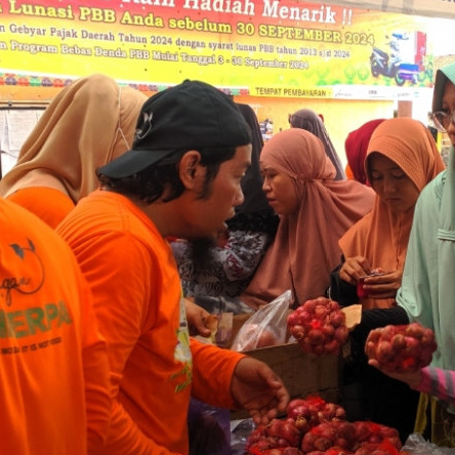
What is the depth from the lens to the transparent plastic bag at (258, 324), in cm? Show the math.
Edge pixels: (231, 348), (290, 309)
True size across the view ~ 32.4 cm
Size in pixels = sqrt((290 - 231)**2 + (348 - 309)**2) = 71 px
Focal length ~ 680 px
Distance = focal length * true size / size in pixels = 680 * 32.4 / 71 = 310.3 cm
